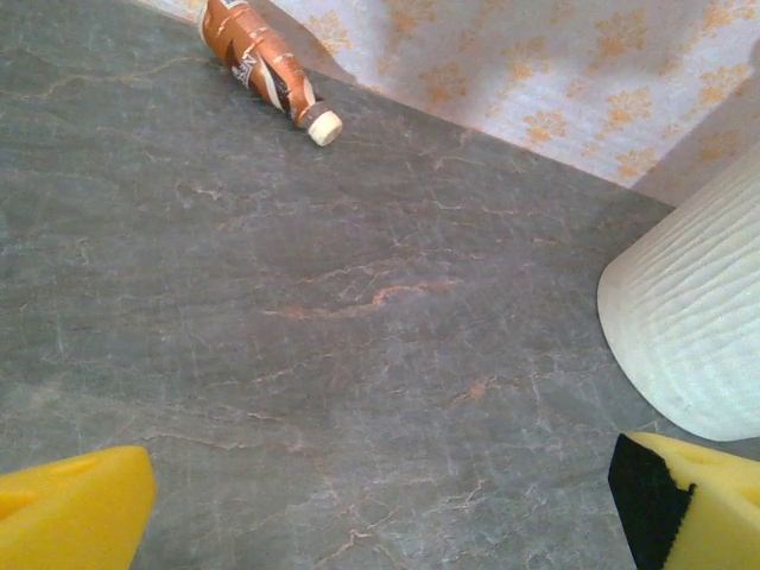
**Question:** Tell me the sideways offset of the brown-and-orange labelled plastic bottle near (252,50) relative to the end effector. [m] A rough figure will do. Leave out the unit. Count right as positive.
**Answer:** -0.12

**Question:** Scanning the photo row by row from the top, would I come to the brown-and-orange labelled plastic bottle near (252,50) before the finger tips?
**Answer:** yes

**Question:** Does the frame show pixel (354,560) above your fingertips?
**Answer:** no

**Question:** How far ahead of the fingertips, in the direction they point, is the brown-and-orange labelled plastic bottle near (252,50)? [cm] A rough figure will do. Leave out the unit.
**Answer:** 41

